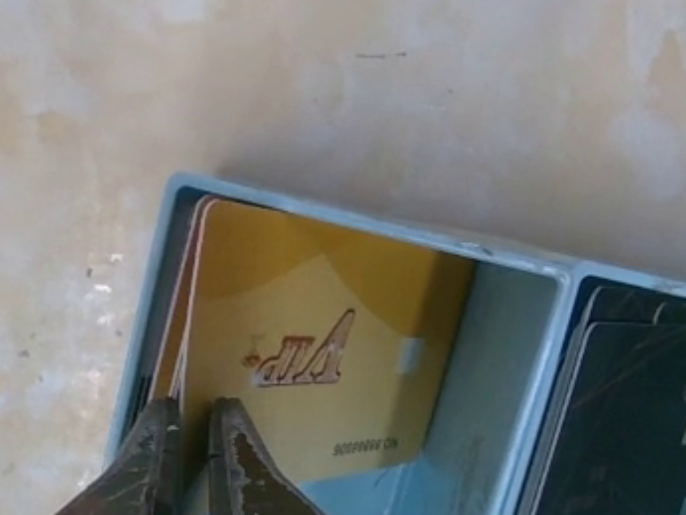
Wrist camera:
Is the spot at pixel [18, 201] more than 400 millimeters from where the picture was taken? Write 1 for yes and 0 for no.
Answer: 0
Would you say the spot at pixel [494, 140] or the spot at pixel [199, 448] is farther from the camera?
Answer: The spot at pixel [494, 140].
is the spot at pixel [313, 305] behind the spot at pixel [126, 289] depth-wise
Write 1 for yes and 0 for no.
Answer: 0
